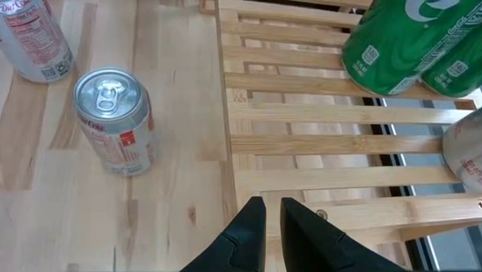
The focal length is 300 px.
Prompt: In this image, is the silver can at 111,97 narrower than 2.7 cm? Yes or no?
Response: No

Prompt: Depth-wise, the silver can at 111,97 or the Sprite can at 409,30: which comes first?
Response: Going with the Sprite can.

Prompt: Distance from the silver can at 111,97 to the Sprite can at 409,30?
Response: ~22.9 cm

